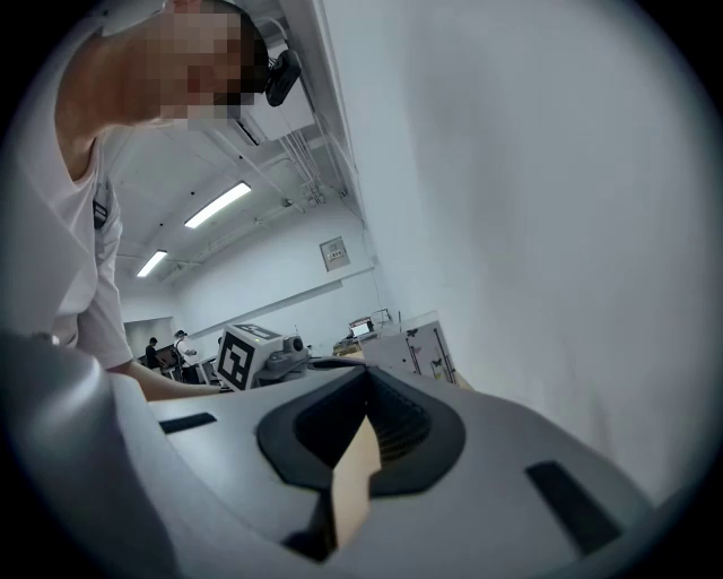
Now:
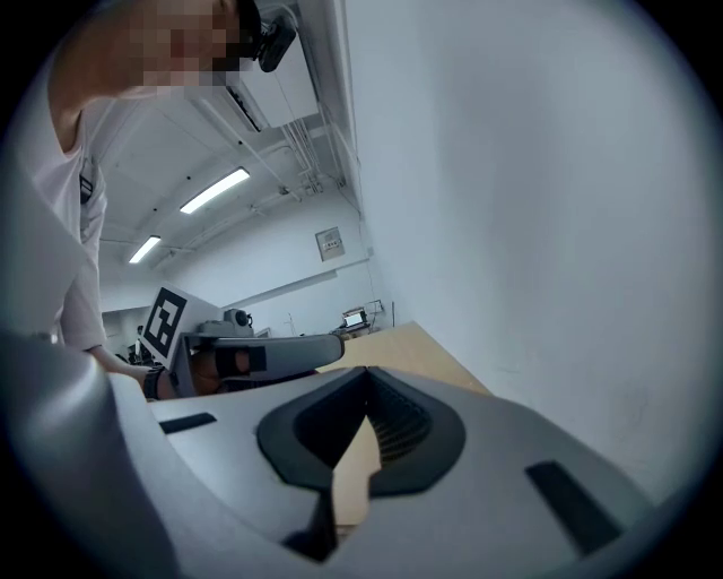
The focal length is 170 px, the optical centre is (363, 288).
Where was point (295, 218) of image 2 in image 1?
[299, 230]
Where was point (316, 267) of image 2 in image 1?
[322, 277]
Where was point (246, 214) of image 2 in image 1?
[251, 227]
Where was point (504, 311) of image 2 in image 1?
[515, 329]
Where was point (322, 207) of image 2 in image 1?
[325, 217]
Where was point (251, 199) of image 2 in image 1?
[255, 212]
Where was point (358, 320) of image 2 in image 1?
[365, 330]
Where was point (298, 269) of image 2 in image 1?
[304, 280]
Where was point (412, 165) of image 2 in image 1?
[404, 166]
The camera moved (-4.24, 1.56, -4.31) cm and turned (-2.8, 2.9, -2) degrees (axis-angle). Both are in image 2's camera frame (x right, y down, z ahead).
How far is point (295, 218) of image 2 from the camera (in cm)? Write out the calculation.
In image 1: (299, 230)
Lens distortion: small
Corrected for the turn = (299, 230) rotated by (2.8, -2.9, 2) degrees = (290, 217)
Shift in x = 290 - 295 = -5 px, too small to triangulate
Depth by eye: about 281.8 cm
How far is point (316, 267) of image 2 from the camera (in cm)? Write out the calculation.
In image 1: (322, 277)
Lens distortion: small
Corrected for the turn = (322, 277) rotated by (2.8, -2.9, 2) degrees = (313, 267)
Shift in x = 313 - 316 = -3 px, too small to triangulate
Depth by eye: about 292.8 cm
